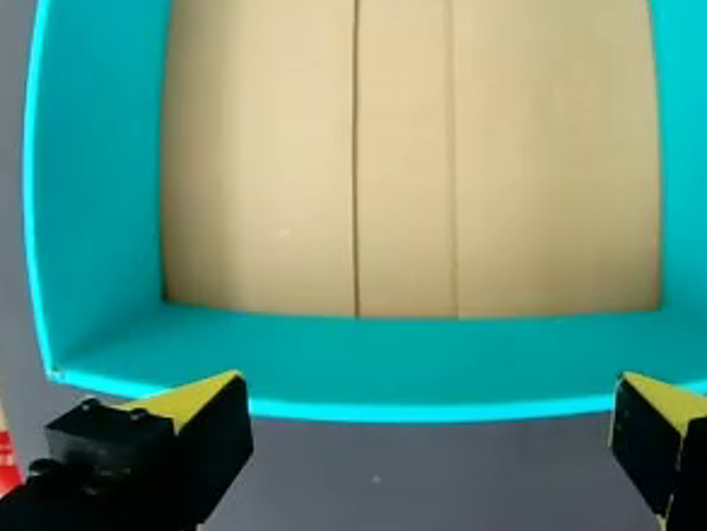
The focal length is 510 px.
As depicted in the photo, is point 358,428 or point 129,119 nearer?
point 129,119

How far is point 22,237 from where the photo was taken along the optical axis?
0.388m

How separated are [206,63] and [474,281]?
24.0 centimetres

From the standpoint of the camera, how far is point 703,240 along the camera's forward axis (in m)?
0.251

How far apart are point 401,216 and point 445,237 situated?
0.032 metres

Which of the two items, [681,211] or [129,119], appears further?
[129,119]

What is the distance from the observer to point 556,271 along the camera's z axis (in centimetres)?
32.0

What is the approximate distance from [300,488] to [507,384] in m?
0.231

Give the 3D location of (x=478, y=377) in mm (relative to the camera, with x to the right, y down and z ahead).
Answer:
(58, 55, 236)

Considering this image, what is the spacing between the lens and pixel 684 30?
0.241 meters

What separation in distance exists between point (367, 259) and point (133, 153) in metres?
0.174

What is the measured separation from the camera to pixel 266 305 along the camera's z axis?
353 mm

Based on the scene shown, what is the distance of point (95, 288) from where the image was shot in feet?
0.916

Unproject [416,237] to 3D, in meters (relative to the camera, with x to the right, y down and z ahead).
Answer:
(0.041, -0.018, 0.331)

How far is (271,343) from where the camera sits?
0.294m

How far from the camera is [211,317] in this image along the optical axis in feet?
1.110

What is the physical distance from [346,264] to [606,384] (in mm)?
186

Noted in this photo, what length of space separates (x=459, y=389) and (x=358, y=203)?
0.503ft

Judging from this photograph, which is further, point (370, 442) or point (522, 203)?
point (370, 442)

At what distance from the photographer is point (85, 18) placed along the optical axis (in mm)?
243

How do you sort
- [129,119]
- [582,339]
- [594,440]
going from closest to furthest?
[582,339]
[129,119]
[594,440]

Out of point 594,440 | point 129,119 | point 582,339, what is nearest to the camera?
point 582,339

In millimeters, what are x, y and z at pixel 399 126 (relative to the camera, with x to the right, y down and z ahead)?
(29, -90, 321)
